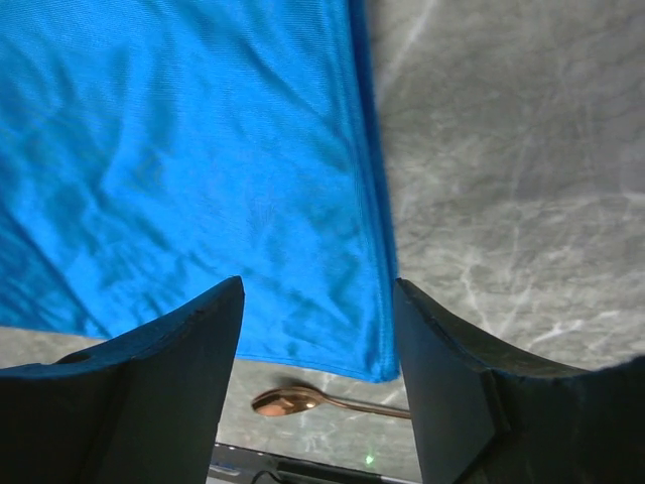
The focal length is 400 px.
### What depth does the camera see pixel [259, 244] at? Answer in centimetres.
approximately 21.1 cm

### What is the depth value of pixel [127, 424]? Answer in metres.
approximately 0.069 m

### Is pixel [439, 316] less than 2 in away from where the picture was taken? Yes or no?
no

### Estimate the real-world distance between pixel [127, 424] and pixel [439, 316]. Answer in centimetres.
approximately 7.5 cm

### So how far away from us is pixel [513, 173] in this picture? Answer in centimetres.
approximately 15.0 cm

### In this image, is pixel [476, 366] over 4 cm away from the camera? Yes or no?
yes

